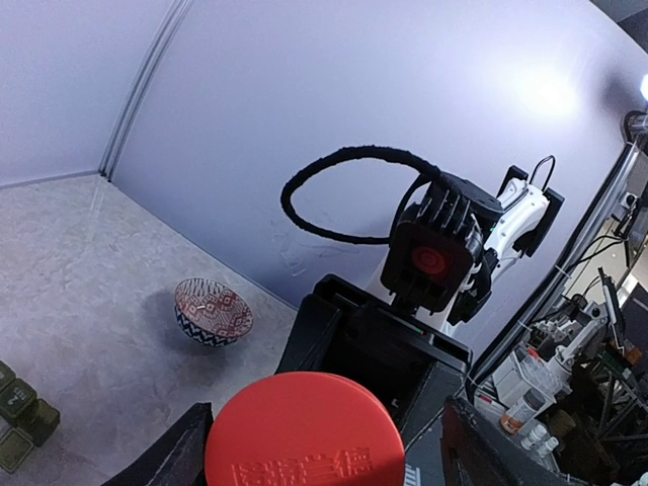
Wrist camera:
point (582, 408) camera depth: 277.9 cm
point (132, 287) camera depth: 48.2 cm
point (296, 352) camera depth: 16.5 cm
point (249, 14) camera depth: 64.5 cm
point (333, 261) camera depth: 74.9 cm
